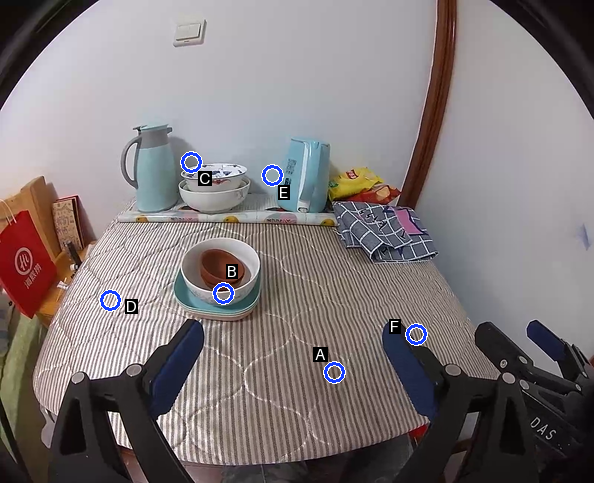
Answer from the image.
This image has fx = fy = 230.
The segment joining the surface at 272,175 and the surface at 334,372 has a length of 59.3 cm.
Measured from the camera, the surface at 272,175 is 68.8 cm away.
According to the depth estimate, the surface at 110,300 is 31.7 cm from the camera.
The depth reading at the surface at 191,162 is 60.8 cm.
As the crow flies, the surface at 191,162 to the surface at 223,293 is 51.4 cm.
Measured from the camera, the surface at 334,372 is 29.9 cm away.
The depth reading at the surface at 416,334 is 36.2 cm.
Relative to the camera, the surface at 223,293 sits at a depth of 29.4 cm.
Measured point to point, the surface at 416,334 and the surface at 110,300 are 57.1 cm apart.
